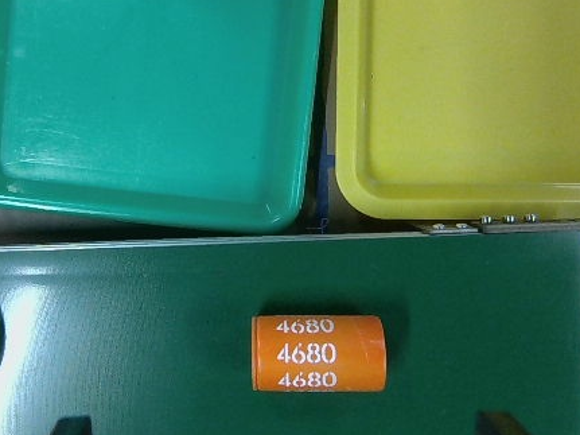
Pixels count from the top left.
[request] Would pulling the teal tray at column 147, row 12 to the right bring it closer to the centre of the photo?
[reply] Yes
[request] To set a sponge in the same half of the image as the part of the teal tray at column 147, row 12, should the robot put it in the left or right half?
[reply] Left
